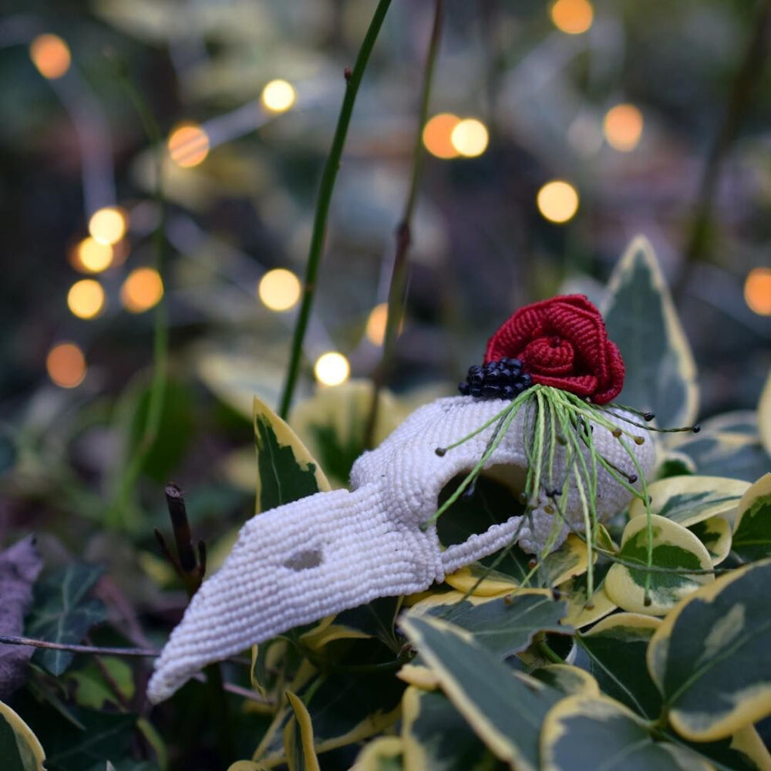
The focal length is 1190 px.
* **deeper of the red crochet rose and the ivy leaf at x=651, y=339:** The ivy leaf.
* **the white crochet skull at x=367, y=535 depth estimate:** 205 mm.
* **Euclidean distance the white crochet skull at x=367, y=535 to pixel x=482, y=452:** 25 mm.
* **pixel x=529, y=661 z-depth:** 210 mm.
